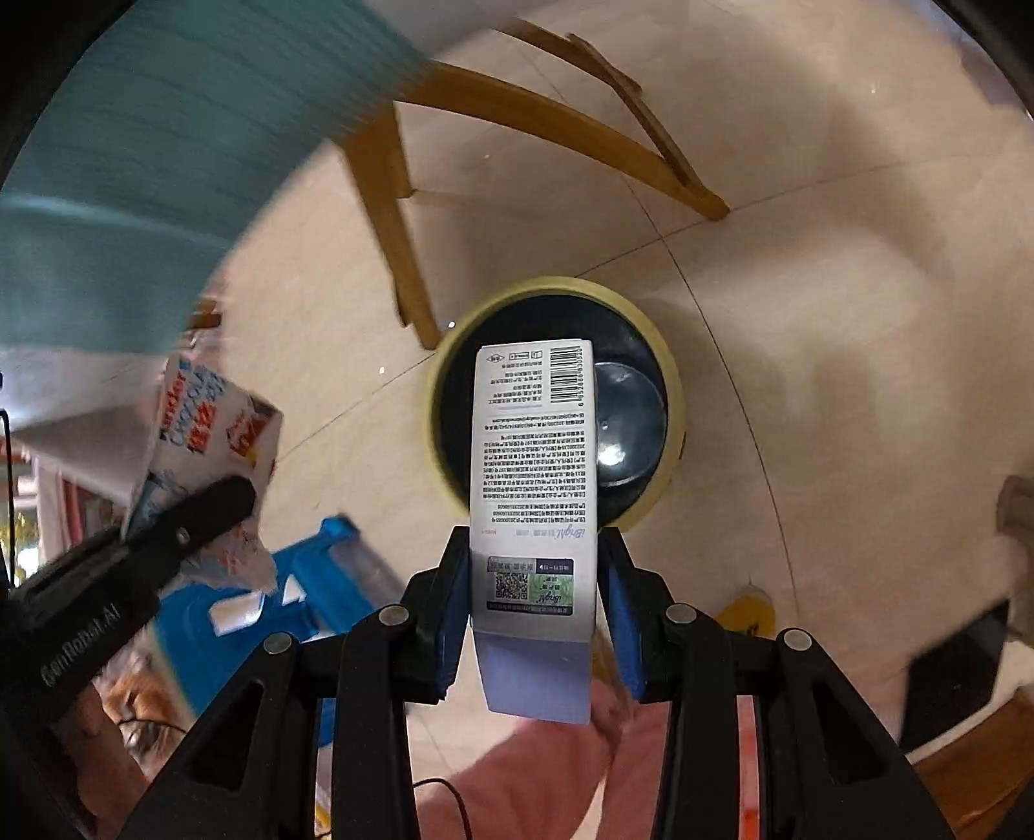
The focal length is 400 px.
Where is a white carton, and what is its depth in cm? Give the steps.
Location: (532, 466)
Edge pixels: (468, 532), (598, 530)
Size in the image = √((598 − 468)² + (532 − 530)²) = 130 px
True size ≈ 3.6 cm
Distance from the camera = focal length × true size / size in the image = 400 × 3.6 / 130 = 11.1 cm
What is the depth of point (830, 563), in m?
0.440
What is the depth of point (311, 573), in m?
0.642
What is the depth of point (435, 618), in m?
0.083
